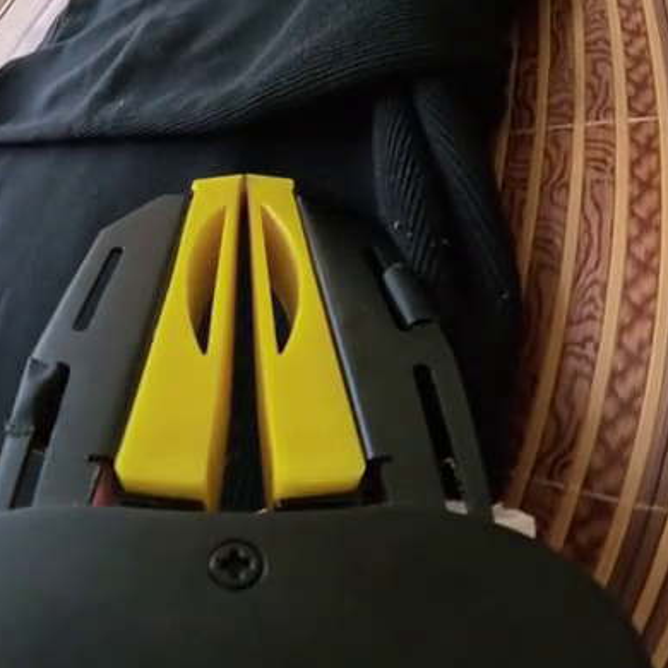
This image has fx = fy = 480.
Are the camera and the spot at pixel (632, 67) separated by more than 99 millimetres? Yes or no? yes
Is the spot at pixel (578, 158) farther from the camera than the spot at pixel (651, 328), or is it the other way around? the spot at pixel (578, 158)
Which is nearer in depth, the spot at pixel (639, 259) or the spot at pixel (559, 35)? the spot at pixel (639, 259)
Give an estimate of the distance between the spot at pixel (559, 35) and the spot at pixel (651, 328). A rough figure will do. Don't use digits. one hundred thirty-two millimetres
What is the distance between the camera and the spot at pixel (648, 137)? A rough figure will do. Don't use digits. one hundred fifty-one millimetres
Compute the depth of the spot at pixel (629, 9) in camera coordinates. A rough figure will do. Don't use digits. one hundred sixty-two millimetres
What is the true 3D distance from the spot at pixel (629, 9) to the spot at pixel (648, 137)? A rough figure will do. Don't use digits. seventy millimetres
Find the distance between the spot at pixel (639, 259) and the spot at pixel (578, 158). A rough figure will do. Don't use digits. forty-five millimetres
